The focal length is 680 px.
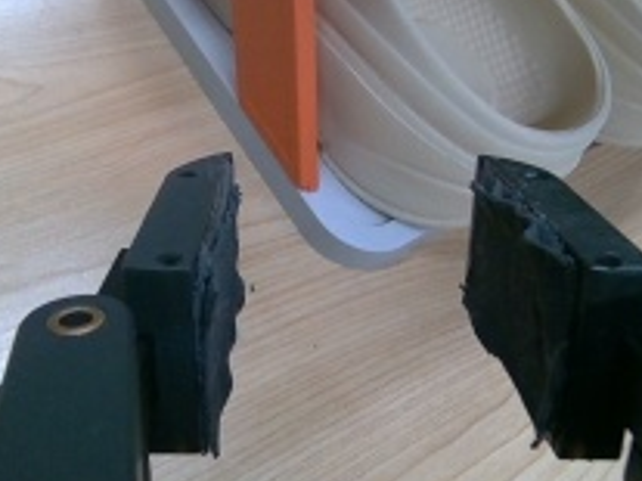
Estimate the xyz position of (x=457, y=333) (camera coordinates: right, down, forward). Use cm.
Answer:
(4.4, 3.0, 22.5)

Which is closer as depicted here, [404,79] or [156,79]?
[404,79]

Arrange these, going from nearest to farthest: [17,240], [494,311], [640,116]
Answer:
[494,311] → [17,240] → [640,116]

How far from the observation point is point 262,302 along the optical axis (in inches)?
7.96

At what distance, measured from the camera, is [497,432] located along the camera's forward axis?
214 mm

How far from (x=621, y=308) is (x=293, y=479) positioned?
0.410 feet

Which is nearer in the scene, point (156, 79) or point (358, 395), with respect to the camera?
point (358, 395)

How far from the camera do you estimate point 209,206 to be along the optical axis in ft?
0.302

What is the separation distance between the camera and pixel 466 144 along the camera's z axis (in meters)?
0.190

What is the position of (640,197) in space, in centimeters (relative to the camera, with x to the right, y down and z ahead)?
(13.8, -1.9, 29.6)

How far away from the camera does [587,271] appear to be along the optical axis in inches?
3.04

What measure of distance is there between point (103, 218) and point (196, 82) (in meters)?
0.064

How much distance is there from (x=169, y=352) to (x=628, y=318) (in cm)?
5.3

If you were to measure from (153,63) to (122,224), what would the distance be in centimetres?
6.5

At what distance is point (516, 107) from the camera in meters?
0.223

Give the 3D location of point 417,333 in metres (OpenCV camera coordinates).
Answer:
(0.030, 0.029, 0.219)

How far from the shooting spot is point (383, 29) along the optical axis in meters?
0.189

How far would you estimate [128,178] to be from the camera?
20.4cm

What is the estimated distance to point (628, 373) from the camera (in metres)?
0.081

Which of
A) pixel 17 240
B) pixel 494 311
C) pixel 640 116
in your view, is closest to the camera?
pixel 494 311

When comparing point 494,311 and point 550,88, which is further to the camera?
point 550,88

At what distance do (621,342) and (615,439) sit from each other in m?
0.013

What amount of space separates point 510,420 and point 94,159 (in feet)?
0.501
